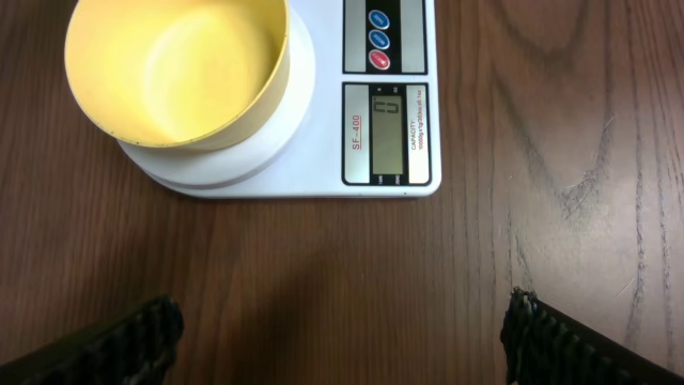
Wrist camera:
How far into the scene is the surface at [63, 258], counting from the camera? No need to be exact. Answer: Roughly 25 cm
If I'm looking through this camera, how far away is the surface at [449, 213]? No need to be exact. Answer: Roughly 22 cm
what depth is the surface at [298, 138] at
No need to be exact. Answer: Roughly 22 cm
